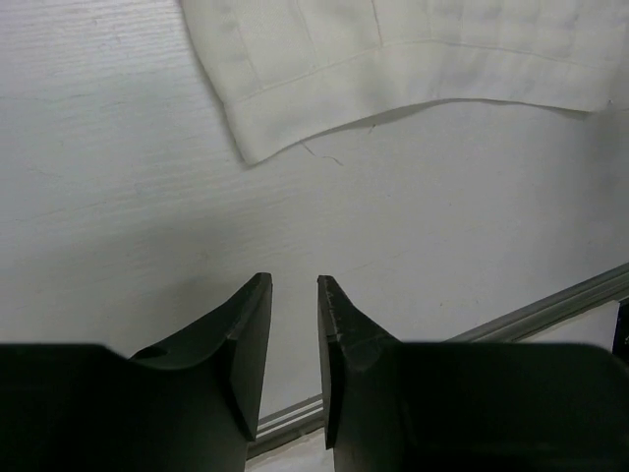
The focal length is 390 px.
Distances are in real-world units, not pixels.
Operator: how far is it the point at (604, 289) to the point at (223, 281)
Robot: The point at (604, 289) and the point at (223, 281) sit about 0.380 m from each other.
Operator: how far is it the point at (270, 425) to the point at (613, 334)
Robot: The point at (270, 425) and the point at (613, 334) sit about 0.387 m from each other.
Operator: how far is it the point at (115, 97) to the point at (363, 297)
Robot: The point at (115, 97) and the point at (363, 297) sit about 0.196 m from each other.
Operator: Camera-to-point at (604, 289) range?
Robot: From the viewpoint of this photo, the point at (604, 289) is 0.382 m away.
